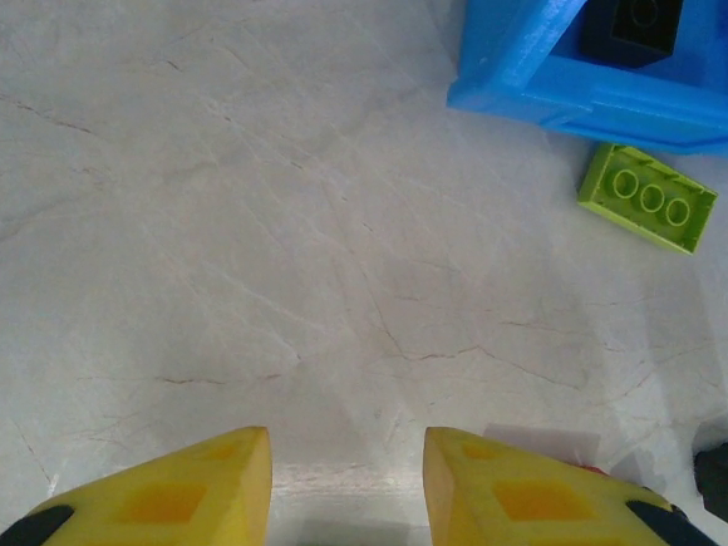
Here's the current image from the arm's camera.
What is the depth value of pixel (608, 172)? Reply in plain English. Estimated at 22.7 centimetres.
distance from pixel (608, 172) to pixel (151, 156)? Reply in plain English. I get 19.7 centimetres.
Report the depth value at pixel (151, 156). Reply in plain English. I'd estimate 18.5 centimetres.
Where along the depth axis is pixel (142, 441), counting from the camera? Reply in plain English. Roughly 19.4 centimetres.
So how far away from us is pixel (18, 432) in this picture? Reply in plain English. Pixel (18, 432) sits about 18.2 centimetres away.
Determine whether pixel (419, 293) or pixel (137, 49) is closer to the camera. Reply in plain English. Pixel (137, 49), by the look of it.
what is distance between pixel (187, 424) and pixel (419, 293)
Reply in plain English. They're about 11.2 centimetres apart.
